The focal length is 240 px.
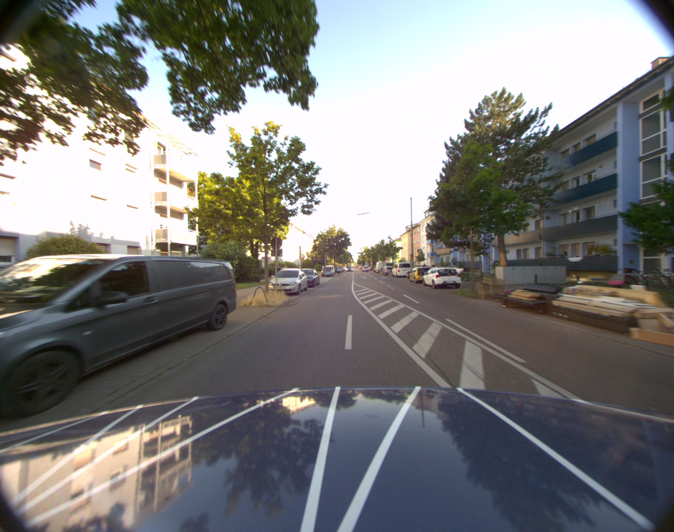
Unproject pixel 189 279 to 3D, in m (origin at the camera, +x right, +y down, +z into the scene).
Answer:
(-3.22, 0.24, 5.12)

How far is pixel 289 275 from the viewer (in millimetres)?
15952

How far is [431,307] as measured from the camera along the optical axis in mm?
9514

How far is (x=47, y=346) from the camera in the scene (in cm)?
273

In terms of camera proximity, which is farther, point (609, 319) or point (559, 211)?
point (559, 211)

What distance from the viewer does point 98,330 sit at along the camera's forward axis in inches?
126

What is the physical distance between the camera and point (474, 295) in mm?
12396

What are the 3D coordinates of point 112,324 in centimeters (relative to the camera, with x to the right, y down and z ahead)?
(-324, 80, 340)

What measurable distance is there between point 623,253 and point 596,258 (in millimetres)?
1557

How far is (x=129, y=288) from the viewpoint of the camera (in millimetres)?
4187

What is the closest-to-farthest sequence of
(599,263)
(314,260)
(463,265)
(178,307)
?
(178,307), (599,263), (463,265), (314,260)

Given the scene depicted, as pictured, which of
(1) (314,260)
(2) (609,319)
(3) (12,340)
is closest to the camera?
(3) (12,340)

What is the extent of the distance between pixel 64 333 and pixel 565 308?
10378 millimetres

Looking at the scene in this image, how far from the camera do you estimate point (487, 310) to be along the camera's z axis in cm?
926

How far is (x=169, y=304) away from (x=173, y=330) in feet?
1.73

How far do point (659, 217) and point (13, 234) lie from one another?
1074 inches

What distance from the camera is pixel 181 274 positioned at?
194 inches

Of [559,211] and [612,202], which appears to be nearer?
[612,202]

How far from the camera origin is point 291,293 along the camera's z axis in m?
12.8

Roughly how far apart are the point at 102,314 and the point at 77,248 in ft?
41.5

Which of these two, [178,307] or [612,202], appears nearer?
[178,307]

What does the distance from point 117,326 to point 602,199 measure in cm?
2759

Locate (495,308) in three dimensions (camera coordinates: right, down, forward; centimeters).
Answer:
(625, 160, 943)
